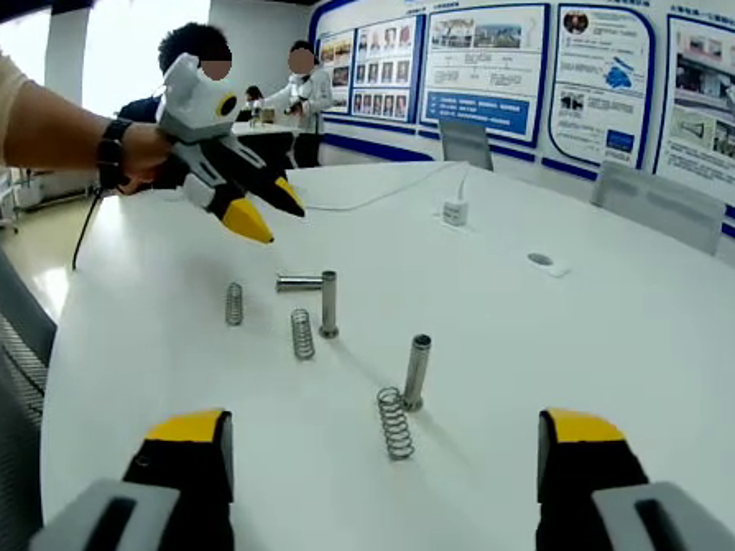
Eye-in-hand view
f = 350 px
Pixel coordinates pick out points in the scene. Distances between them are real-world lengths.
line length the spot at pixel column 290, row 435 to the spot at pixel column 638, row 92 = 2210 mm
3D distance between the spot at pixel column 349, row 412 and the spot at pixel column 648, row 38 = 2280 mm
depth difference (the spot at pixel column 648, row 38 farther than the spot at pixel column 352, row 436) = 897 mm
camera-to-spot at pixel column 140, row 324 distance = 272 mm
